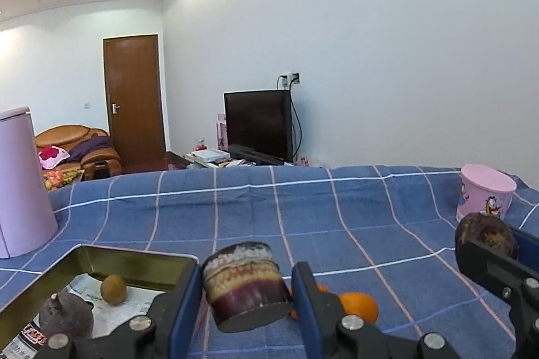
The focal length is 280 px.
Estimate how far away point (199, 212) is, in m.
0.404
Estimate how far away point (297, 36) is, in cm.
152.6
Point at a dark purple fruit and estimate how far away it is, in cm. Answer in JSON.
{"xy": [66, 317], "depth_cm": 17.0}
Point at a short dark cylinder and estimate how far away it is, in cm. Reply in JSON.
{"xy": [245, 289], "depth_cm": 10.0}
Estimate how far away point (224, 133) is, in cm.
237.2
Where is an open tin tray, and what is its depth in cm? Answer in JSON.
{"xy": [87, 256], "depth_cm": 26.9}
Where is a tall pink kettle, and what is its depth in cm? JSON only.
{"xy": [5, 183], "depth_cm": 29.2}
